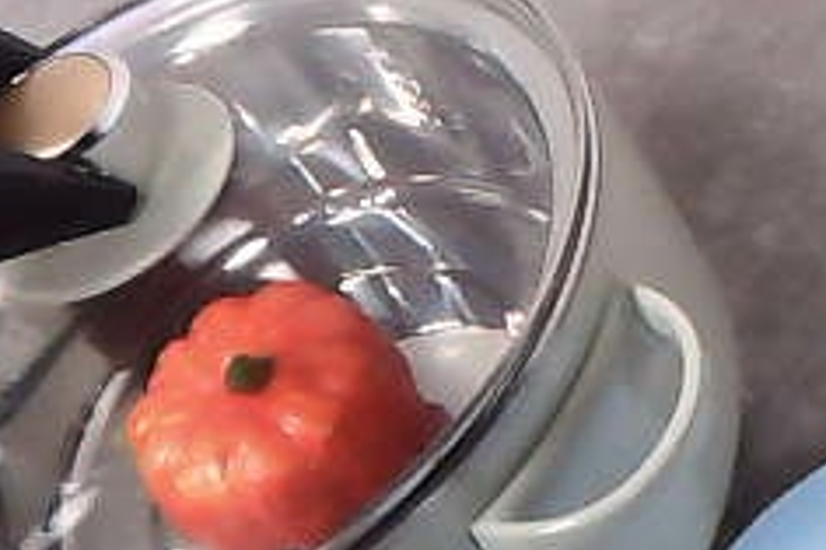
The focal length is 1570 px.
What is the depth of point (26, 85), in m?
0.398
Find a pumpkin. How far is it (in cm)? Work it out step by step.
Position in the image: (278, 425)
Edge pixels: (162, 513), (380, 326)
Apparent size = √((380 − 162)² + (513 − 326)²) = 287 px
Actual size ≈ 7.5 cm
Distance = focal length × actual size ÷ apparent size = 1570 × 7.5 ÷ 287 = 41.0 cm
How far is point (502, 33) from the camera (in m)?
0.436
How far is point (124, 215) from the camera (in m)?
0.389
